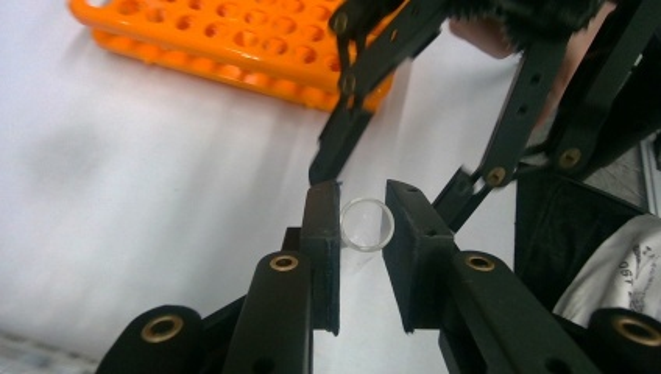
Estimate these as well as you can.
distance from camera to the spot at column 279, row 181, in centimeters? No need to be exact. 26cm
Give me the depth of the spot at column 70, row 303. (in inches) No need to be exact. 8in
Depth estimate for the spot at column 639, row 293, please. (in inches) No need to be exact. 12in
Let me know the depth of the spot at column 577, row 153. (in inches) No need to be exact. 4in
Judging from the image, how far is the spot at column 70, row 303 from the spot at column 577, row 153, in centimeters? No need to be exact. 28cm
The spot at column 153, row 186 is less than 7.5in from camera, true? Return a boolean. false
